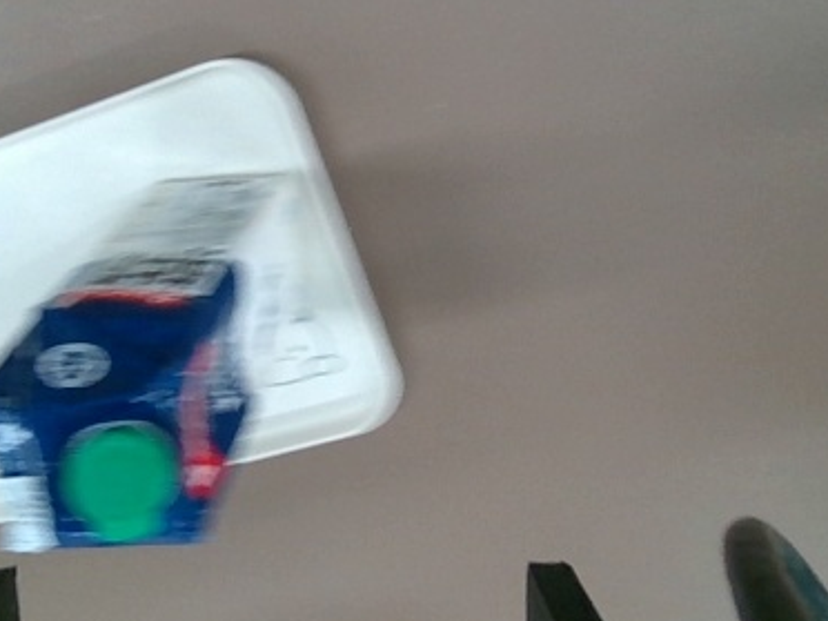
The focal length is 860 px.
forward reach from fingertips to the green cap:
0.081m.
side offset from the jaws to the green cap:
Left 0.049m.
